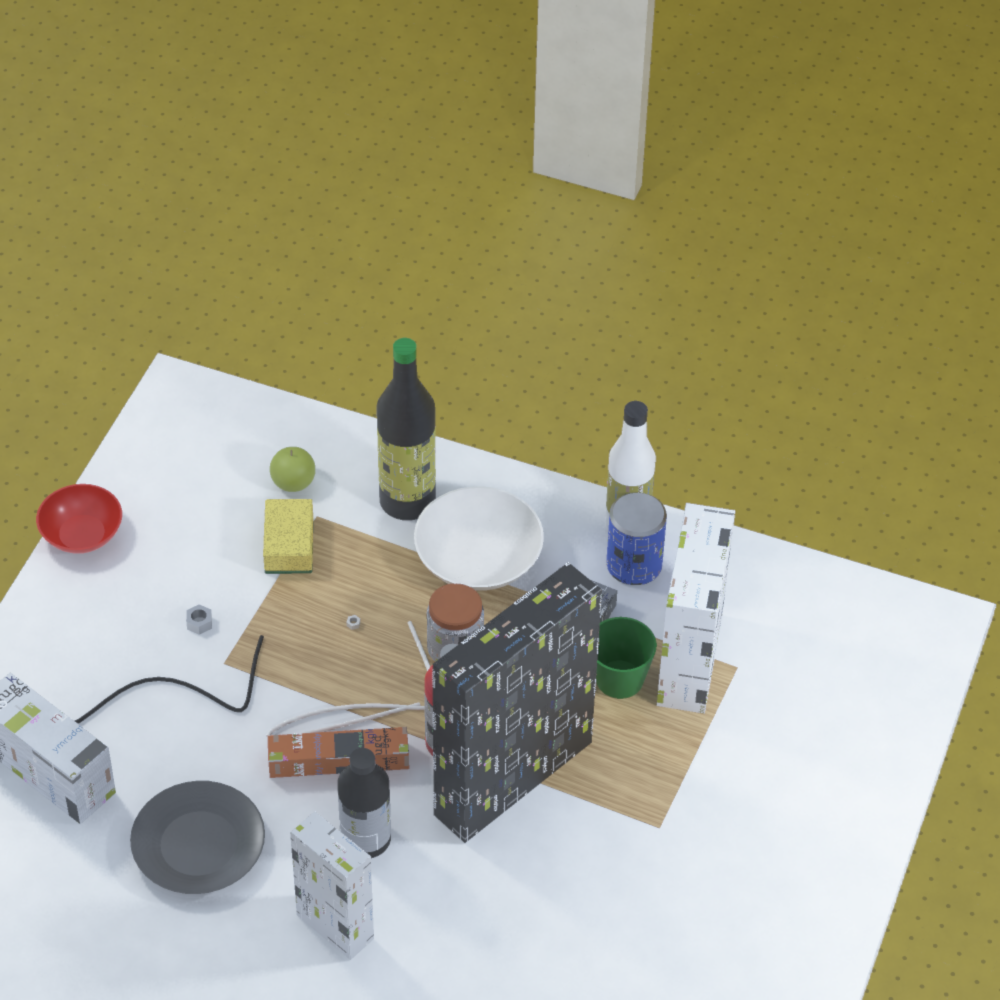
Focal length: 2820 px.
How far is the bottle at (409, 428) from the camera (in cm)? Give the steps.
Real size ≈ 7.4 cm
Endpoints: (377, 430), (434, 428)
Size in the image = √((434 − 377)² + (430 − 428)²) = 57 px
Depth = focal length × real size / size in the image = 2820 × 7.4 / 57 = 366.1 cm
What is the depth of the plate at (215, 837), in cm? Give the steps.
Real size ≈ 16.1 cm
Endpoints: (131, 837), (264, 837)
Size in the image = 264 − 131 = 133 px
Depth = focal length × real size / size in the image = 2820 × 16.1 / 133 = 341.4 cm
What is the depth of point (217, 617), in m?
3.655
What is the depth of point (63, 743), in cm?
340.4
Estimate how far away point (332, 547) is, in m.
3.729
